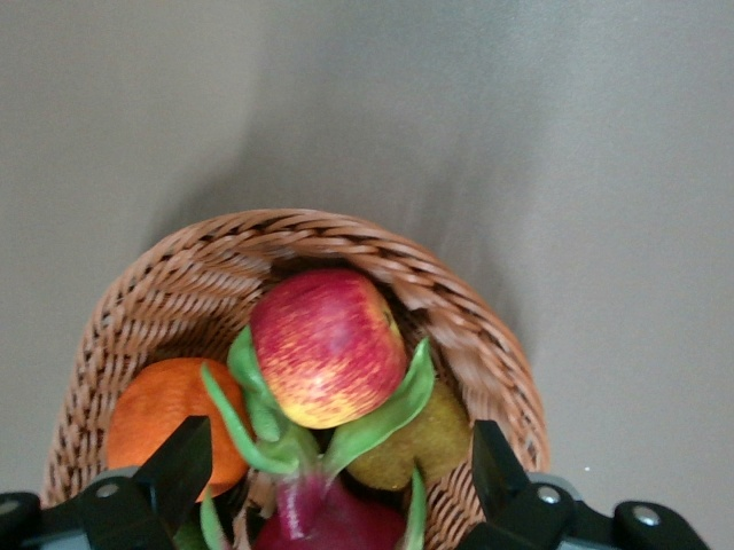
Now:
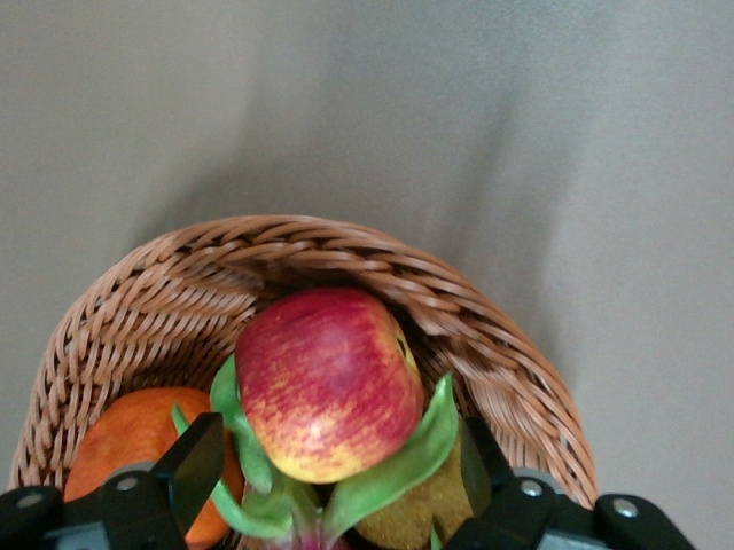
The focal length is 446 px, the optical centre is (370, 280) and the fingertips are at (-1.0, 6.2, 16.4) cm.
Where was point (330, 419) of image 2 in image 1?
[330, 372]
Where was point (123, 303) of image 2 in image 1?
[154, 283]
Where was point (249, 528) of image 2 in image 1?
[264, 465]
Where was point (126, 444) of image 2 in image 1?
[158, 401]
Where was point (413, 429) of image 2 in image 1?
[397, 383]
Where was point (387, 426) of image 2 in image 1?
[376, 378]
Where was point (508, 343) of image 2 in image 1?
[474, 311]
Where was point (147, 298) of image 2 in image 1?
[173, 279]
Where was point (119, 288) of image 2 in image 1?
[152, 270]
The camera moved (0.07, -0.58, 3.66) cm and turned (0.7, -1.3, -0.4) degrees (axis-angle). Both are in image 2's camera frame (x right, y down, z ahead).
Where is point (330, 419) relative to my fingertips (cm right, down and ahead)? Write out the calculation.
In image 1: (330, 372)
Lens distortion: small
Corrected for the turn = (330, 372) rotated by (-0.7, 1.3, 0.4) degrees = (339, 377)
Parallax in y = 377 - 419 = -42 px
Pixels from centre = 377 - 280 = 97 px
Depth = (focal length * move down - pixels from centre * move ahead) / parallax = (446 * (-0.58) - 97 * 3.66) / (-42) = (-258.68 - 355.02) / (-42) = -613.7 / (-42) = 14.6 cm
Right of the camera = (x - centre x) * depth / focal length = (330 - 370) * 14.6 / 446 = -1.3 cm
Down from the camera = (y - centre y) * depth / focal length = (419 - 280) * 14.6 / 446 = 4.6 cm
From the fingertips = (right, down, depth) - fingertips = (-1.3, 4.6, 14.6) - (-1.0, 6.2, 16.4) = (-0.3, -1.6, -1.8) cm
Would closing now pinch that exact spot? maybe
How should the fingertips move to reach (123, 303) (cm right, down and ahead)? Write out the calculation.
In image 1: (154, 283)
Lens distortion: small
Corrected for the turn = (154, 283) rotated by (-0.7, 1.3, 0.4) degrees = (166, 287)
Parallax in x = 166 - 123 = 43 px
Pixels from centre = 166 - 370 = -204 px
Depth = (focal length * move right - pixels from centre * move ahead) / parallax = (446 * 0.07 - (-204) * 3.66) / 43 = (31.22 - (-746.64)) / 43 = 777.86 / 43 = 18.1 cm
Right of the camera = (x - centre x) * depth / focal length = (123 - 370) * 18.1 / 446 = -10.0 cm
Down from the camera = (y - centre y) * depth / focal length = (303 - 280) * 18.1 / 446 = 0.9 cm
From the fingertips = (right, down, depth) - fingertips = (-10.0, 0.9, 18.1) - (-1.0, 6.2, 16.4) = (-9.0, -5.3, 1.7) cm
Would closing now pinch that exact spot? no
